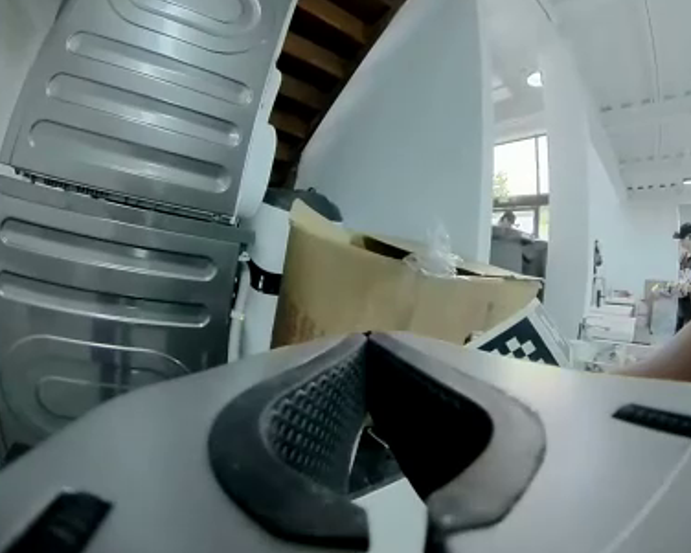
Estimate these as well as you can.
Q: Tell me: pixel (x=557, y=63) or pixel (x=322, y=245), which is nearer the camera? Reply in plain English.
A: Looking at pixel (x=557, y=63) and pixel (x=322, y=245), what sits nearer the lens is pixel (x=322, y=245).
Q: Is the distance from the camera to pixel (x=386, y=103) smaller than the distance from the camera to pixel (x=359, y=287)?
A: nope
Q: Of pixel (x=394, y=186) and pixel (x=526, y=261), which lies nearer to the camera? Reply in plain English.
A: Comparing how far pixel (x=394, y=186) and pixel (x=526, y=261) are from the camera, the nearer is pixel (x=394, y=186).
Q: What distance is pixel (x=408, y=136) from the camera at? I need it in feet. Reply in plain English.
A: In camera coordinates, pixel (x=408, y=136) has a depth of 4.0 feet.
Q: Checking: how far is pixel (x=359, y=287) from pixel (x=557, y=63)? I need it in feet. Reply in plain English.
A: Straight-line distance, pixel (x=359, y=287) to pixel (x=557, y=63): 6.7 feet.
